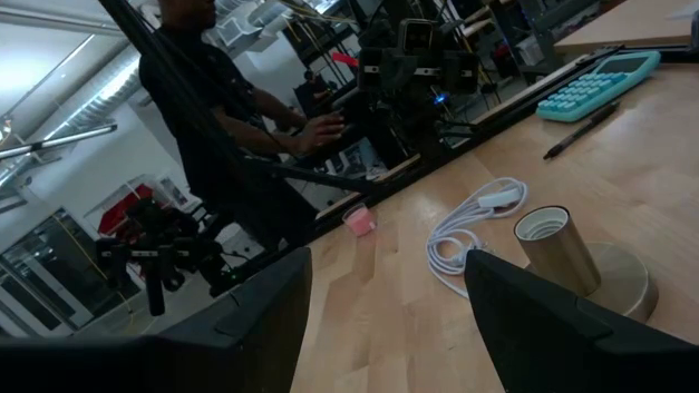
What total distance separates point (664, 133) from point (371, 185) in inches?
19.77

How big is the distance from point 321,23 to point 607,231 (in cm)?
458.8

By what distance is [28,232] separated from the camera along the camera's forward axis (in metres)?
4.625

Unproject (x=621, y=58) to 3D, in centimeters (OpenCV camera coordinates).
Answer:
(44.2, -22.4, 57.7)

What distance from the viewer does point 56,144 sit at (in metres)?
4.158

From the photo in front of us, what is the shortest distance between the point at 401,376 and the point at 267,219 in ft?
1.873

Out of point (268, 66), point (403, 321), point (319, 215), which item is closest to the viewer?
point (403, 321)

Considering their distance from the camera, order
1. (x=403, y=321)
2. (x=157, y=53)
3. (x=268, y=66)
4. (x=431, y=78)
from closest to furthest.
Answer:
(x=403, y=321) < (x=431, y=78) < (x=157, y=53) < (x=268, y=66)

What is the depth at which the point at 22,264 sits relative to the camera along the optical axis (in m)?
4.599

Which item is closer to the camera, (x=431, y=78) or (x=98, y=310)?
(x=431, y=78)

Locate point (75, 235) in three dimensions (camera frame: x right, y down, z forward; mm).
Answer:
(-3585, 511, 4710)

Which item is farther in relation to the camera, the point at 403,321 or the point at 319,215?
the point at 319,215

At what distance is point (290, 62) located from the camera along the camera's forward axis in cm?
458.5

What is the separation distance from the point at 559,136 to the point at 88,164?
5.578 meters

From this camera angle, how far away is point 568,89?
0.619 metres

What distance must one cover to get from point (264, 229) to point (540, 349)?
89.8cm

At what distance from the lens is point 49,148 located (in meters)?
4.150

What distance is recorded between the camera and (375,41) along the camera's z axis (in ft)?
2.066

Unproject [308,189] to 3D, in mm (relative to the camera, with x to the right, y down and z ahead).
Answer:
(-102, -16, 897)

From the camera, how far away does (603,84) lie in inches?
21.96

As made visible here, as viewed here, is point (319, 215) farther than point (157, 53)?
Yes

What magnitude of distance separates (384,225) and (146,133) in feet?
16.490

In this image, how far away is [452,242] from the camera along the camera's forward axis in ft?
1.524
